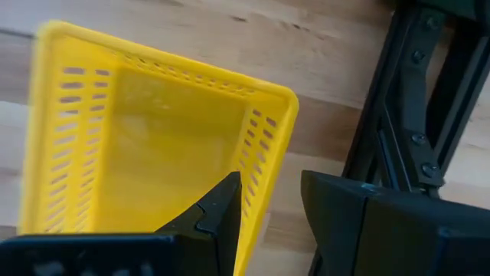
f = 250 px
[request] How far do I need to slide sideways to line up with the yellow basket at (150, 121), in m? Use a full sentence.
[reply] The TCP must translate sideways to align with the yellow basket at (150, 121), by 0.081 m left.
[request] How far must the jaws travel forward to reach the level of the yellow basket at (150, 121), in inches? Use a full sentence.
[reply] Projected onto the approach axis, the distance from the fingertips to the yellow basket at (150, 121) comes to 2.8 in.
